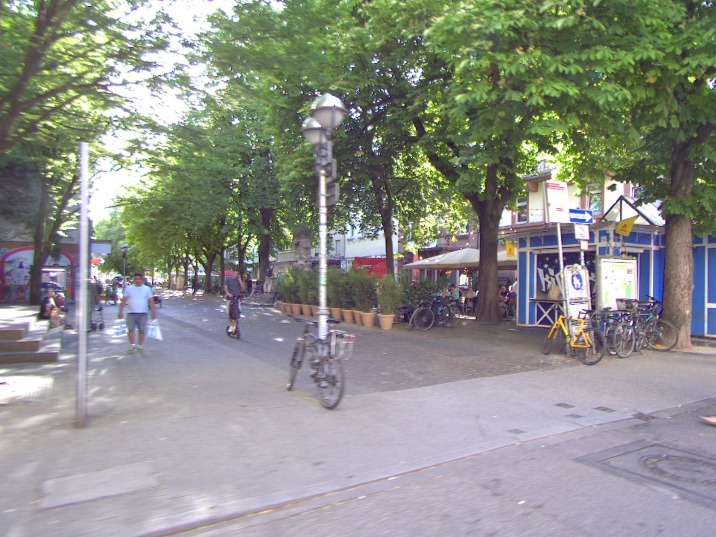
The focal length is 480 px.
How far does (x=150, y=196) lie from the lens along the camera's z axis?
21.5 metres

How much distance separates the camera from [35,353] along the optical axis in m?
8.54

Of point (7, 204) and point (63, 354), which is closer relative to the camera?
point (63, 354)

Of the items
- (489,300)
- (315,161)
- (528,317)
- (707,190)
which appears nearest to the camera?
(315,161)

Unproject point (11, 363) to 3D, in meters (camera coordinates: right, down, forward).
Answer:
(-5.89, 1.55, 8.00)

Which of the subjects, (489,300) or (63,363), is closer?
(63,363)

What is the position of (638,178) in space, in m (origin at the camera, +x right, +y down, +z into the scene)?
(7.13, -2.19, 12.19)

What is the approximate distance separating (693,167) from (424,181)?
1594 centimetres

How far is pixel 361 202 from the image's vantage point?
78.3 feet

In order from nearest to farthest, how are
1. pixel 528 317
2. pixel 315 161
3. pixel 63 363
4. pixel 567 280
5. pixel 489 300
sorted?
pixel 315 161, pixel 63 363, pixel 567 280, pixel 528 317, pixel 489 300

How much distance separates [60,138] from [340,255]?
4129 cm

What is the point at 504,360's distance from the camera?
30.2 feet

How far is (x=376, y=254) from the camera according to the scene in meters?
39.6

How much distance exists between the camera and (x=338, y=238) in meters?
51.4

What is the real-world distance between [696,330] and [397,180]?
13.9m

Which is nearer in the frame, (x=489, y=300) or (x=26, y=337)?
(x=26, y=337)

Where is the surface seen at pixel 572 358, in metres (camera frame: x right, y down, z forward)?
(4.13, 1.66, 9.16)

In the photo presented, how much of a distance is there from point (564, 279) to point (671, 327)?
3065 mm

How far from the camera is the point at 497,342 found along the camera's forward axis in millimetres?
11140

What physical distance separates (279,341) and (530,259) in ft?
28.2

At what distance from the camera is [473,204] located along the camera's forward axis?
17.2m

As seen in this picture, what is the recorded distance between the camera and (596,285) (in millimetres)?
10029

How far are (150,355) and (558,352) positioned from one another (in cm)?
814
